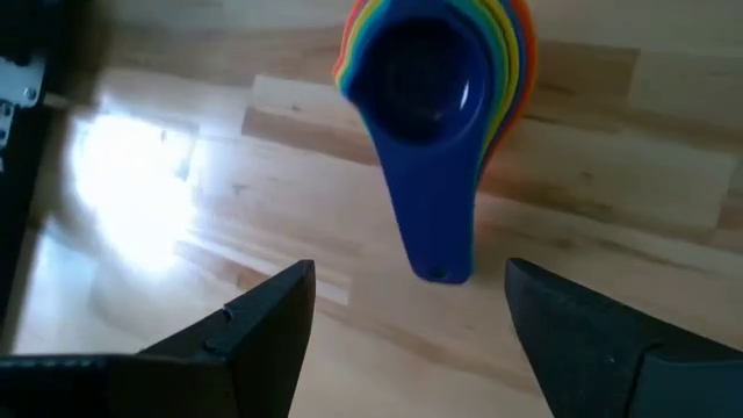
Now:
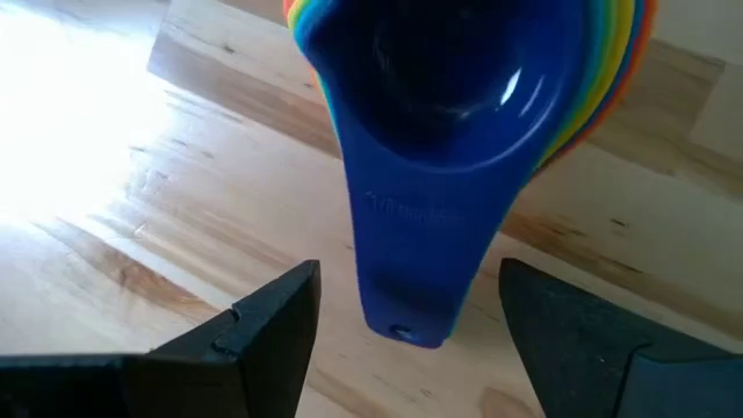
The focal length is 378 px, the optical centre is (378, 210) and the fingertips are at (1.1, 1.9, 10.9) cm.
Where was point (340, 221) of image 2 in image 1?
[385, 208]
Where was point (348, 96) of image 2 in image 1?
[376, 117]
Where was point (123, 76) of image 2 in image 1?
[226, 140]
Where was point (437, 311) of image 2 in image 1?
[455, 253]
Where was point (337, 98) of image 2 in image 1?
[369, 119]
